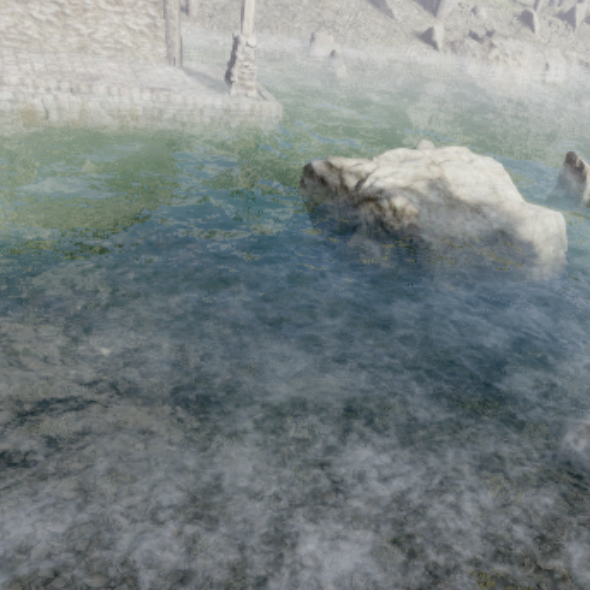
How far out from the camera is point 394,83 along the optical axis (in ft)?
77.7

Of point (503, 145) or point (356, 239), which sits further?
point (503, 145)

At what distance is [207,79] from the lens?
18944 millimetres

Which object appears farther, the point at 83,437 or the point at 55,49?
the point at 55,49

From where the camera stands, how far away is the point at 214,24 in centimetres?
2413

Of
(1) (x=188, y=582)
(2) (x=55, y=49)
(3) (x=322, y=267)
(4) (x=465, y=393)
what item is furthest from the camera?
(2) (x=55, y=49)

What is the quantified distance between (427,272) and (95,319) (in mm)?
6954

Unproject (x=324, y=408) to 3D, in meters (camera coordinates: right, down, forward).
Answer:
(0.48, 1.83, 8.57)

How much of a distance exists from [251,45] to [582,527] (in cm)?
1599

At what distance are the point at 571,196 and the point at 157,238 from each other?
12.0 m

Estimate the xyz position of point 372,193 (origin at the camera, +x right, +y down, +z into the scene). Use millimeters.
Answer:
(1794, -2159, 12778)

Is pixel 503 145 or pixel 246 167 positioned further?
pixel 503 145

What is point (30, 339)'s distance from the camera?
941cm

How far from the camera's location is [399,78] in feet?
78.3

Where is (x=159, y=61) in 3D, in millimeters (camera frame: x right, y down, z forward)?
(-4076, -7036, 19430)

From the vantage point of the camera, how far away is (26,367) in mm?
8819

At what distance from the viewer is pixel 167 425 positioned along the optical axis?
795cm

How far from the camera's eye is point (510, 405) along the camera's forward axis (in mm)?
9069

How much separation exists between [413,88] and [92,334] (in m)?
18.5

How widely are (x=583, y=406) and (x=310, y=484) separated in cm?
540

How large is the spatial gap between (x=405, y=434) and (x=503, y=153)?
15601 mm

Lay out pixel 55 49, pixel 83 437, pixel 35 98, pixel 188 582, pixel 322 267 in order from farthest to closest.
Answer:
pixel 55 49 → pixel 35 98 → pixel 322 267 → pixel 83 437 → pixel 188 582

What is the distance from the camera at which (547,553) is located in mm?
6068
